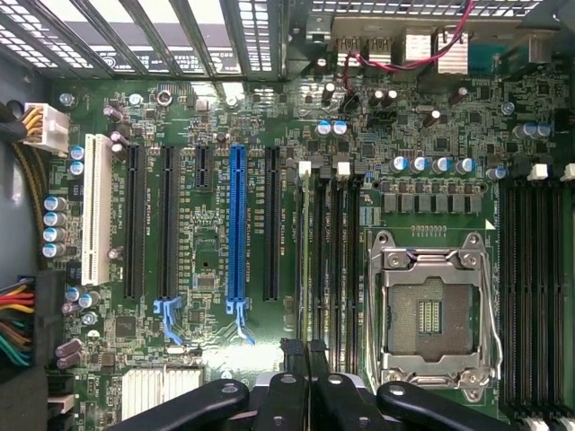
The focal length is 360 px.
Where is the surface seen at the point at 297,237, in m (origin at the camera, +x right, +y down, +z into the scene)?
(0.007, 0.011, 0.217)

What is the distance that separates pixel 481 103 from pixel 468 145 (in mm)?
28

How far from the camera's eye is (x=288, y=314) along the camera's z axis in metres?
0.216

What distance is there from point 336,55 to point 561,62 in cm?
14.8

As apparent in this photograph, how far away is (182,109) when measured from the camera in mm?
218

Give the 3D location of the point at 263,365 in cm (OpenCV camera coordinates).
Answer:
(-1.4, 8.9, 21.4)

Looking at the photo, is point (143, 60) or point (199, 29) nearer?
point (199, 29)

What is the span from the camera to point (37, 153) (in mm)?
204

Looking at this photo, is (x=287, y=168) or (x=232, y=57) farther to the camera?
(x=287, y=168)

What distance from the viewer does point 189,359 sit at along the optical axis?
214 millimetres

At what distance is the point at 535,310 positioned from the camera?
0.217 meters

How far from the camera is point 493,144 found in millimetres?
222

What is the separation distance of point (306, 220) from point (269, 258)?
1.25 inches

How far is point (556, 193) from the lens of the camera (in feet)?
0.715

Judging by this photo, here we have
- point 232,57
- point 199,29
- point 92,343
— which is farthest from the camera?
point 92,343

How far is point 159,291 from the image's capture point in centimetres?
20.9

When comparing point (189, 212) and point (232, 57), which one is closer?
point (232, 57)

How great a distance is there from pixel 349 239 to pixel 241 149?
0.085 meters

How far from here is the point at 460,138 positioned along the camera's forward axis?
22.1 centimetres

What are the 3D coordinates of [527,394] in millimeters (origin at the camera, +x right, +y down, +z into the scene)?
(148, 107, 214)

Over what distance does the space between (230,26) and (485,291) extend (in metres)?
0.207

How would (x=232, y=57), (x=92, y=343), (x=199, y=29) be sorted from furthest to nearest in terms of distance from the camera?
(x=92, y=343), (x=232, y=57), (x=199, y=29)

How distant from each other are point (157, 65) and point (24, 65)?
2.97 inches
